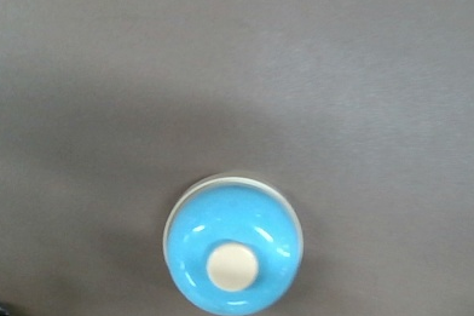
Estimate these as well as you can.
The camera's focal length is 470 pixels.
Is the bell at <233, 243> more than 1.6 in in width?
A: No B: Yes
B
